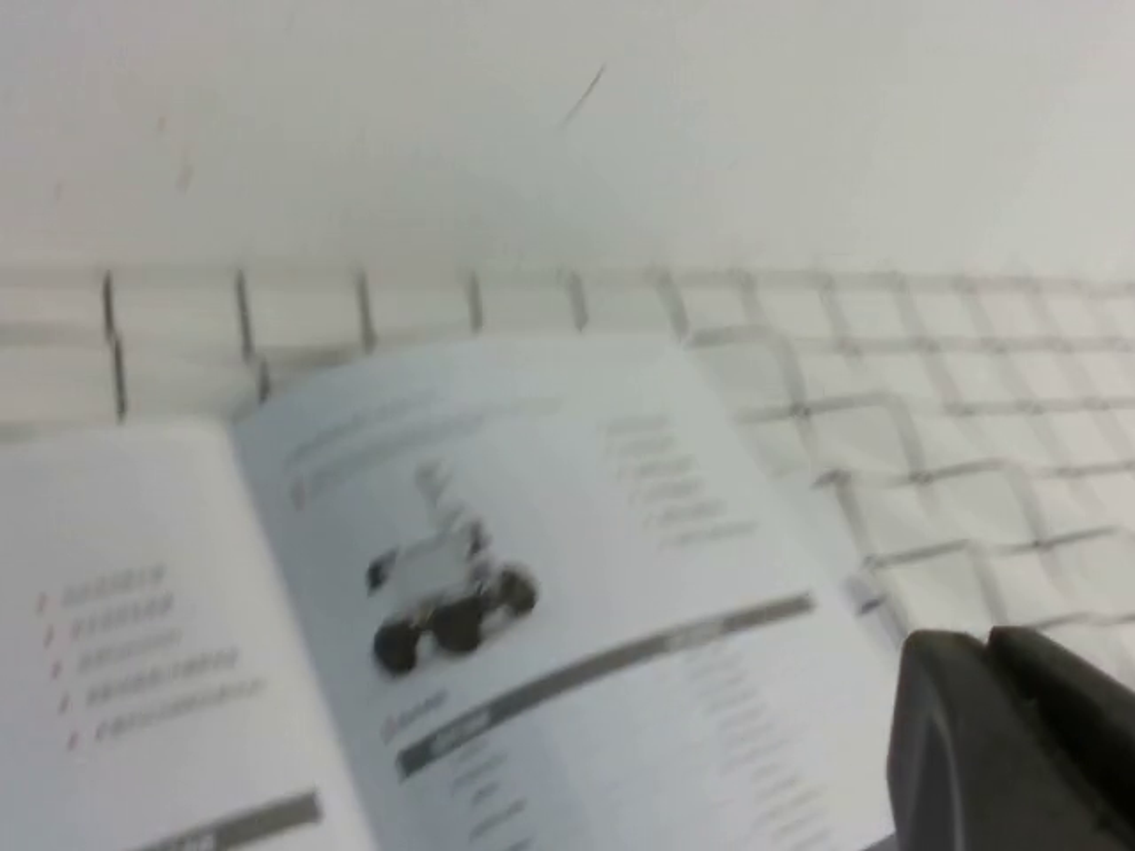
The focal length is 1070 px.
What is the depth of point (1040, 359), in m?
0.611
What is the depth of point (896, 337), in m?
0.582
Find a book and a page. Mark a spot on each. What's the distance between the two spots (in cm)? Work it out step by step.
Book: pixel (474, 594), depth ≈ 38.2 cm
Page: pixel (577, 642), depth ≈ 38.2 cm
Difference in the image plane ≈ 4.1 cm
Depth difference = 38.2 - 38.2 = 0.0 cm
Total distance = sqrt(difference in the image plane^2 + depth difference^2) = sqrt(4.1^2 + 0.0^2) = 4.1 cm
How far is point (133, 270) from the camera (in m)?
0.432
